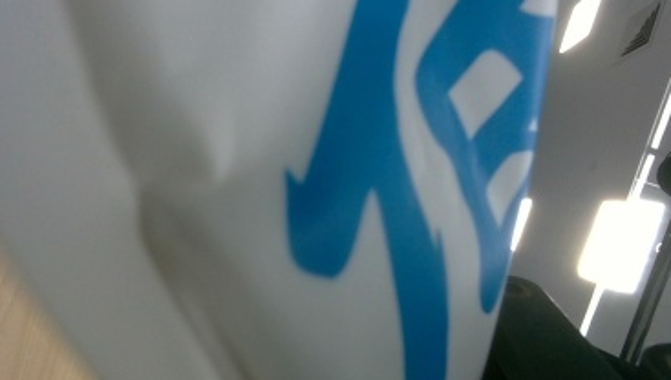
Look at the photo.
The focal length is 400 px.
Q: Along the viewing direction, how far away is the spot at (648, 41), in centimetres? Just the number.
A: 193.2
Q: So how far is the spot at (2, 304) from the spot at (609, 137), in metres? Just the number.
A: 2.516
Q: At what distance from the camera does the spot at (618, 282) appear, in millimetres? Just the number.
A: 1969
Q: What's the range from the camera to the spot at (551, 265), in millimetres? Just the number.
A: 2353
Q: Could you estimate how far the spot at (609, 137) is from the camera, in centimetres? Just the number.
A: 208.3
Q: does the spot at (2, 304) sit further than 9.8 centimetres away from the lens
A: yes
